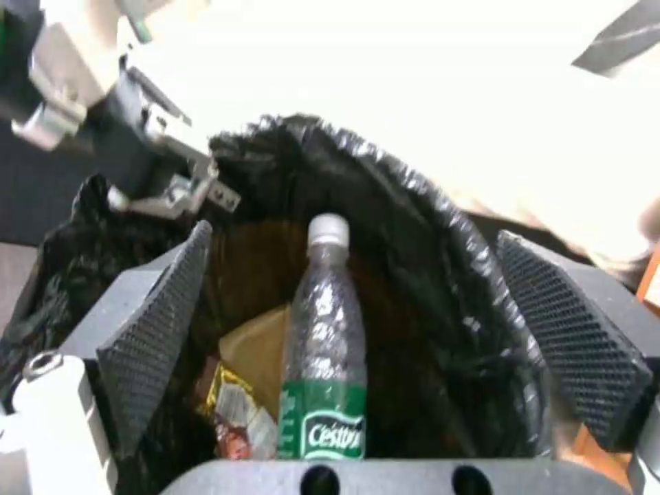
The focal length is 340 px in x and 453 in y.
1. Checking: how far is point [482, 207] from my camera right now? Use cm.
54.8 centimeters.
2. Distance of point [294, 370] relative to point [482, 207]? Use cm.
44.5 centimeters.
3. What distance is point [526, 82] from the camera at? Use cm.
47.5 centimeters.
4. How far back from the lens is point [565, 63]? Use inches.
19.0 inches.
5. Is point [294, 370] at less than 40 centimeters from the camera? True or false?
True.
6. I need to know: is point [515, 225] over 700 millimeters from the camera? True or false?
False.
